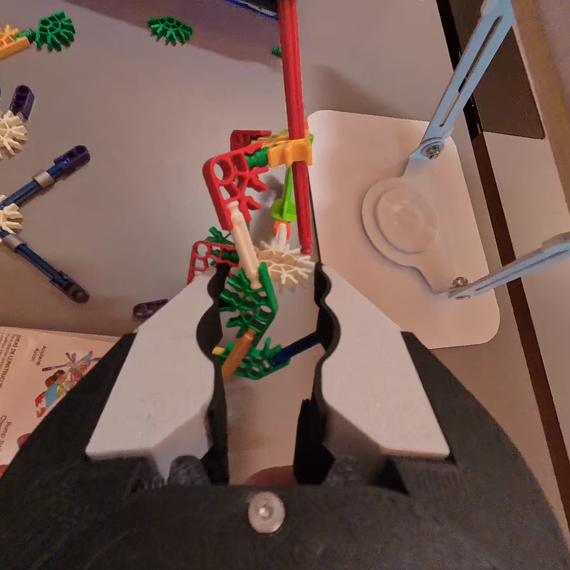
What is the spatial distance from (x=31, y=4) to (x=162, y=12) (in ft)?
0.328

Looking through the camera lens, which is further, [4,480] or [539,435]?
[539,435]

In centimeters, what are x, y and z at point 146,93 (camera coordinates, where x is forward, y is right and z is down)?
(25.6, -11.4, -15.5)

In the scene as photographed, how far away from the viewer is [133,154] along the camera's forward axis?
0.782 ft

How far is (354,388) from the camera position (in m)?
0.075

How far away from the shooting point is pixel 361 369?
0.081m

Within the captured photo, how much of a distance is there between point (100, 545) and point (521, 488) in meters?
0.071

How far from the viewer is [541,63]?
14.0cm

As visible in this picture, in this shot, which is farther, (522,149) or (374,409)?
(522,149)

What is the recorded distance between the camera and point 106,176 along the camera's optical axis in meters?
0.228

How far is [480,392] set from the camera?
0.886 feet

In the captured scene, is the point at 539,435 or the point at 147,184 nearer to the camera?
the point at 147,184

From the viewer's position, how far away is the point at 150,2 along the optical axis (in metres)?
0.281

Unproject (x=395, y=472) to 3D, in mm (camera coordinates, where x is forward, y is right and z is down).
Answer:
(60, 21, 37)

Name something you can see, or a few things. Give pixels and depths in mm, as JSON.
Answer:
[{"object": "model", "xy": [245, 246], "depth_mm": 116}, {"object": "tabletop", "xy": [124, 166], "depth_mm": 234}]

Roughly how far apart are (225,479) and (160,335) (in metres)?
0.154

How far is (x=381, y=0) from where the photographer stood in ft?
1.220

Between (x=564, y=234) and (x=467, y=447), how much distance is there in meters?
0.129
